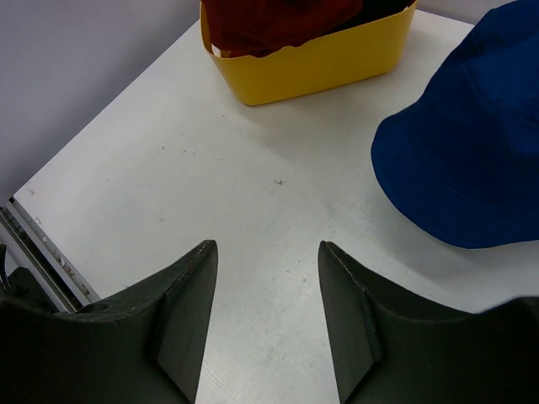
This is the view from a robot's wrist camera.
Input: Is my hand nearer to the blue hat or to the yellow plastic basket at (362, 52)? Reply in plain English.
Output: Looks like the blue hat.
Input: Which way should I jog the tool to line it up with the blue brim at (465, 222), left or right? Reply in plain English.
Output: That's right.
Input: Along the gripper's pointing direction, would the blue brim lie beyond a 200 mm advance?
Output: No
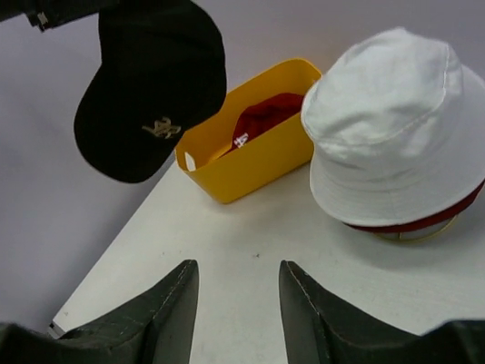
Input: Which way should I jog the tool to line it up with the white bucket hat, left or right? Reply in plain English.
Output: That's right.
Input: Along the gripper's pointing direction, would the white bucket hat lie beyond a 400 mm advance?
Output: No
